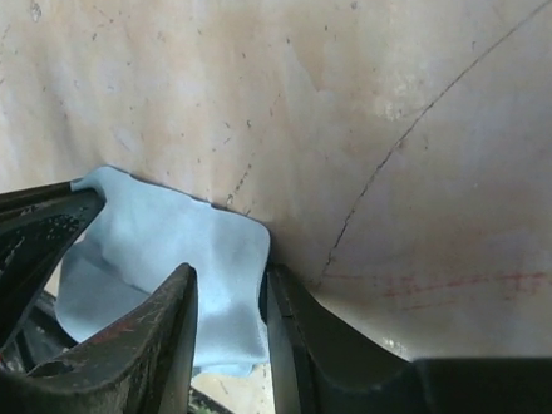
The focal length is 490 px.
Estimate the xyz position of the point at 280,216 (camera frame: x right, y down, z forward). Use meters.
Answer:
(0.001, 0.003, 0.144)

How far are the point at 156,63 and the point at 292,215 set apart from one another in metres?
0.069

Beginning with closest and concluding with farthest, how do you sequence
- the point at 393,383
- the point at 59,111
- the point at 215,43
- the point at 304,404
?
the point at 393,383
the point at 304,404
the point at 215,43
the point at 59,111

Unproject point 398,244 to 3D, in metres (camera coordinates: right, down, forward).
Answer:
(0.029, 0.009, 0.120)

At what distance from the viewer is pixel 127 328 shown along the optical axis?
0.301ft

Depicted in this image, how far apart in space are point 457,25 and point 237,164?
7.5 centimetres

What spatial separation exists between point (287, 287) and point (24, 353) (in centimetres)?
35.6

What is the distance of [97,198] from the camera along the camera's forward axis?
20.7 centimetres

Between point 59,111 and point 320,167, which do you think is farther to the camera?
point 59,111

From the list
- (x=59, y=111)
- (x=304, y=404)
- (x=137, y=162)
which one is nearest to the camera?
(x=304, y=404)

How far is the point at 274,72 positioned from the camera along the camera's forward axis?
0.128 meters

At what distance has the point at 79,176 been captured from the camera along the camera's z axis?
0.742 feet

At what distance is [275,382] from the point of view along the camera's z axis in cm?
12.0

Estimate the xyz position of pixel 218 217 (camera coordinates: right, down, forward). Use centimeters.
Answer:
(-1.9, 0.4, 16.1)

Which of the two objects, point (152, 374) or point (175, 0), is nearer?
point (152, 374)

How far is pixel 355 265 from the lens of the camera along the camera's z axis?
0.429 ft

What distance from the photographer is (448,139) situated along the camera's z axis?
10.3 cm

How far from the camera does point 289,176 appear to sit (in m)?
0.137

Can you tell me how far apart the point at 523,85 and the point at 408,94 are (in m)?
0.023

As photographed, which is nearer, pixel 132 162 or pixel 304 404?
pixel 304 404

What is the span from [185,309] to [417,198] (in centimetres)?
5.9

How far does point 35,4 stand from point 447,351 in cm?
20.5

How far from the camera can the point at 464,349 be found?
11.7 centimetres
